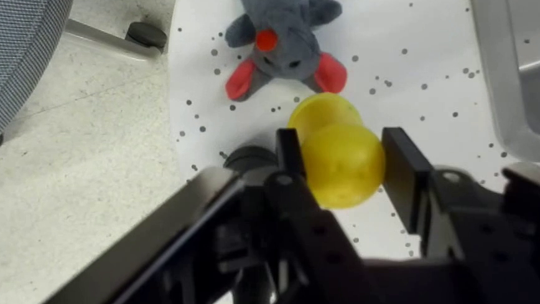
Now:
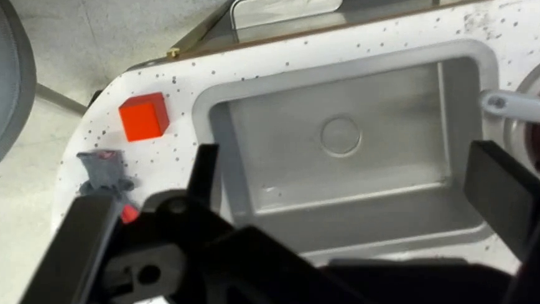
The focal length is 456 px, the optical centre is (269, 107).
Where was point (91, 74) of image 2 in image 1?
[121, 5]
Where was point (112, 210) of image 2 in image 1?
on the gripper
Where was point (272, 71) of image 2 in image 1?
out of view
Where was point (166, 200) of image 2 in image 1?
on the gripper
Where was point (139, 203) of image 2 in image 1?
[334, 56]
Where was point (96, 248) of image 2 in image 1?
on the gripper
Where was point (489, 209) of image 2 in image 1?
on the gripper
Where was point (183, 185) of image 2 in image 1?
[420, 7]
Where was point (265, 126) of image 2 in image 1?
out of view
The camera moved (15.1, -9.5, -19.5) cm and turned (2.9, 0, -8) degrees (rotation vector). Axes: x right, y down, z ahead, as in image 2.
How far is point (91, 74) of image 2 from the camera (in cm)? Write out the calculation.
In image 1: (121, 5)
Lens distortion: small
Corrected for the turn = (121, 5) rotated by (-2.9, 0, 8) degrees = (136, 10)
Shift in y = 10 - 74 = -64 px
Pixels from centre = 10 - 107 = -97 px
Depth = (focal length * move down - pixels from centre * move ahead) / shift = (456 * (-9.5) - (-97) * (-19.5)) / (-64) = (-4332 - 1891.5) / (-64) = -6223.5 / (-64) = 97.2 cm
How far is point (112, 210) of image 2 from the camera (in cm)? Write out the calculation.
In image 1: it moves with the camera, so can't triangulate
Depth by eye ≈ 11.0 cm
